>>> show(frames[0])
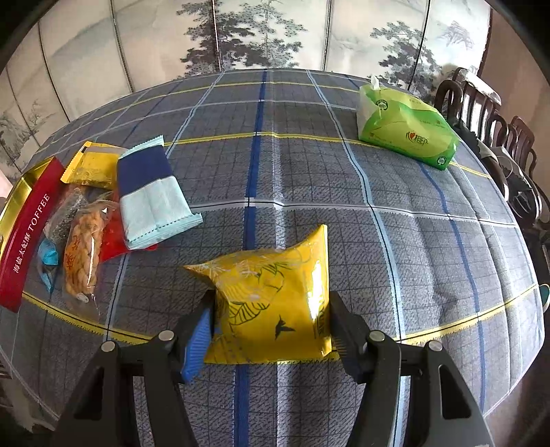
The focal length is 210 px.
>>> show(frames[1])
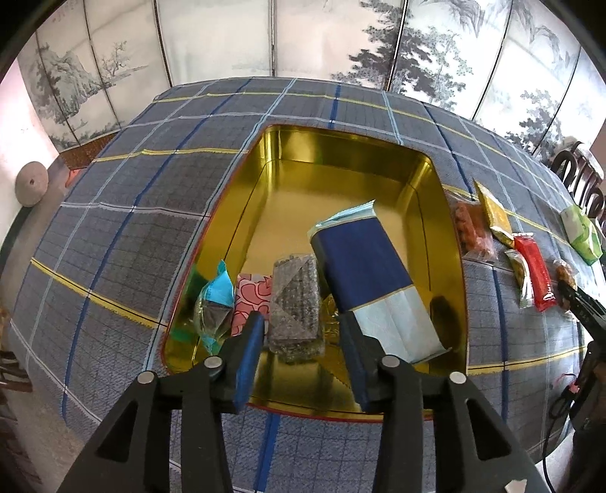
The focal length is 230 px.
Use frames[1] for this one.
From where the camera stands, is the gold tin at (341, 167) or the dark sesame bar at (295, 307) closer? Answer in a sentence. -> Pretty sure it's the dark sesame bar.
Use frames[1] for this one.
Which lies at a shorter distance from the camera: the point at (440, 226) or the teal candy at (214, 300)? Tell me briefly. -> The teal candy at (214, 300).
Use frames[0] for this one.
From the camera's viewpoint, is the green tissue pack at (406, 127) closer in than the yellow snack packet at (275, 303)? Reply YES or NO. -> NO
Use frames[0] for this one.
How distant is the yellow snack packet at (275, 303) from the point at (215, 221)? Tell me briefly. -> 9.0 cm or so.
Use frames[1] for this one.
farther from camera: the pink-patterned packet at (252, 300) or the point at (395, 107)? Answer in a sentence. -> My answer is the point at (395, 107).
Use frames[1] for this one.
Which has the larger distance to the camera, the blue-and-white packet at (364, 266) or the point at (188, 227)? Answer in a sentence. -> The point at (188, 227), it's more distant.
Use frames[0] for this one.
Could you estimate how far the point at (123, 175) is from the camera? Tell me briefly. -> Maybe 15.1 cm.
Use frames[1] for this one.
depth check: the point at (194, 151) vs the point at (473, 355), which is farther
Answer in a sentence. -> The point at (194, 151) lies farther out.
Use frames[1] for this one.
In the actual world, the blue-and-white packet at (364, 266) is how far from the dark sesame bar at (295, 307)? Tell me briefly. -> Roughly 5.3 cm in a straight line.
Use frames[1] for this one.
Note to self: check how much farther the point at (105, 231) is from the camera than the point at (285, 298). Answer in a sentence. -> It's 6.9 cm farther away.
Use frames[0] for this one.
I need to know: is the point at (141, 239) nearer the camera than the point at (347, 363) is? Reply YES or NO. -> NO
